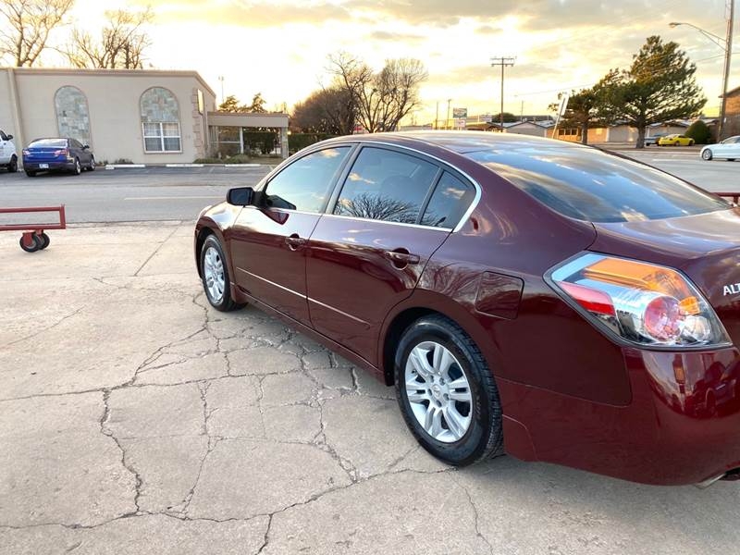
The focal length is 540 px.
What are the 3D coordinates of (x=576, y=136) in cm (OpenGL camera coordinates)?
(2970, 2027, -7775)

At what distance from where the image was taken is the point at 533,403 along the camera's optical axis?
7.27ft

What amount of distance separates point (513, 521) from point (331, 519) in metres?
0.79

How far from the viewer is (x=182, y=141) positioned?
1179 inches

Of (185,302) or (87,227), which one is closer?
(185,302)

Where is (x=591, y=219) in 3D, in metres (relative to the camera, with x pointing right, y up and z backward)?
(0.94, 0.24, -2.29)

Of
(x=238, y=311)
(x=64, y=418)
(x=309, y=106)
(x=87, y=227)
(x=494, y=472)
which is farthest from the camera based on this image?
(x=309, y=106)

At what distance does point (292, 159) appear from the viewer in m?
4.15

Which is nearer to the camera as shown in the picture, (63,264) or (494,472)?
(494,472)

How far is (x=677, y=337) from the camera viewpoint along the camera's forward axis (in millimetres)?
1886

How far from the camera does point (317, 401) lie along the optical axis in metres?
3.40

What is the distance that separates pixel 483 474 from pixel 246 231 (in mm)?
2564

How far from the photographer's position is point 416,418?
9.33ft

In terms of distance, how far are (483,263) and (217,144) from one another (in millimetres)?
36124

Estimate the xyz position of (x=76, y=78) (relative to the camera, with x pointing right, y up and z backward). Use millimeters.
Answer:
(-15449, 10486, -28469)

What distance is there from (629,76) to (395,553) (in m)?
69.0

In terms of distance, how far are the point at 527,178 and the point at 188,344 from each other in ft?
9.75

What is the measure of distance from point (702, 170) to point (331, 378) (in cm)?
2622

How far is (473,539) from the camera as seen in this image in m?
2.24

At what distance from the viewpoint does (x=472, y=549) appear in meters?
2.18

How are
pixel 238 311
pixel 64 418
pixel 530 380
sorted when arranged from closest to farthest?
pixel 530 380 → pixel 64 418 → pixel 238 311

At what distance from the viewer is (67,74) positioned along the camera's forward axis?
1115 inches

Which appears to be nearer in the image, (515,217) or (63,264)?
(515,217)
